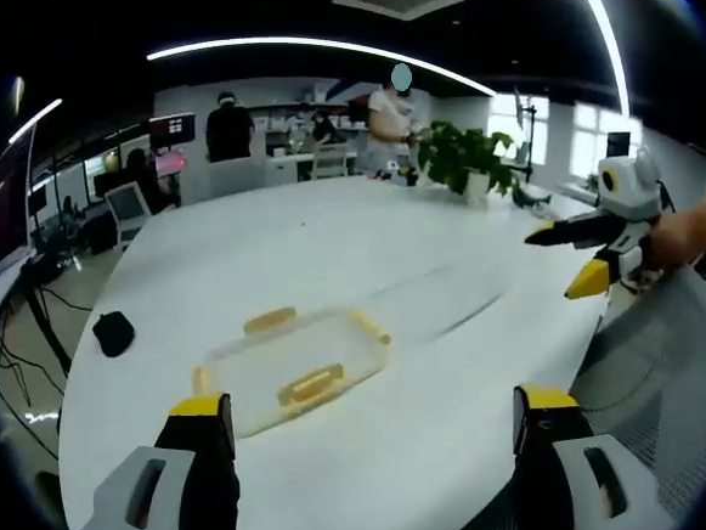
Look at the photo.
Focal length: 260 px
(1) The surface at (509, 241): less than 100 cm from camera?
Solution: yes
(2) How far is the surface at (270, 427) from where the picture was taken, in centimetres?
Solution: That's 17.3 cm.
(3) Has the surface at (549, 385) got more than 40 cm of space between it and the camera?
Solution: no
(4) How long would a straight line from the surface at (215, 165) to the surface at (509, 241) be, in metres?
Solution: It comes to 1.148 m.
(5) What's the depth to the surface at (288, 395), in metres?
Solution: Roughly 0.176 m from the viewpoint.
